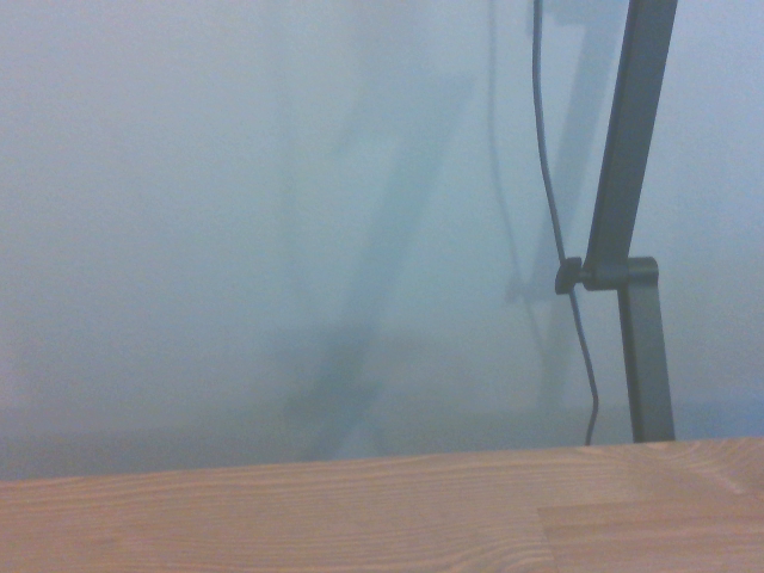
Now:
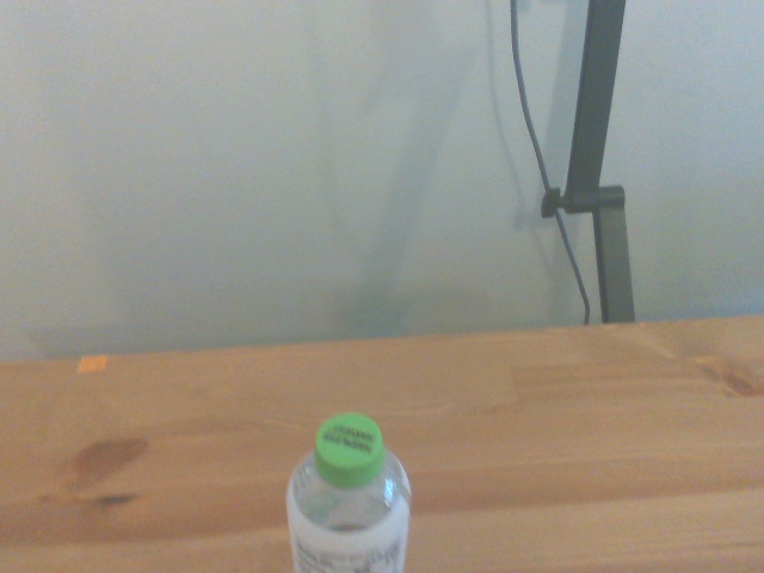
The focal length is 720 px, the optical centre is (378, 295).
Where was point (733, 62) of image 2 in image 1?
out of view
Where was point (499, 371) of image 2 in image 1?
[521, 511]
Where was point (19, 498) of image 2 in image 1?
out of view
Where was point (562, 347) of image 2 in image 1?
[601, 476]
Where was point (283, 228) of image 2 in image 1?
[231, 296]
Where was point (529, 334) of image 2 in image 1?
[555, 456]
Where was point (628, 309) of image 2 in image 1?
[666, 417]
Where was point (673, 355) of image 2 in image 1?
[742, 487]
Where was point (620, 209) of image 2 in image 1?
[652, 288]
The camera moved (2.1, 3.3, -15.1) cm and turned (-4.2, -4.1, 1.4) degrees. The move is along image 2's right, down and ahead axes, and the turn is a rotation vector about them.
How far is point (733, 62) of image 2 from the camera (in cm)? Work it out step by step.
Match in image 1: out of view, so can't triangulate
Depth by eye ≈ 78.7 cm
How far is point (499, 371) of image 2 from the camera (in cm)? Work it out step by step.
Match in image 1: (521, 511)
Lens distortion: small
Without the rotation = (521, 511) rotated by (4.2, 4.1, -1.4) degrees = (577, 454)
Parallax in y = 454 - 371 = 83 px
Pixels from centre = 454 - 295 = 159 px
Depth = (focal length × move down - pixels from centre × move ahead) / parallax = (720 × 3.3 - 159 × (-15.1)) / 83 = (2376 - (-2400.9)) / 83 = 4776.9 / 83 = 57.6 cm
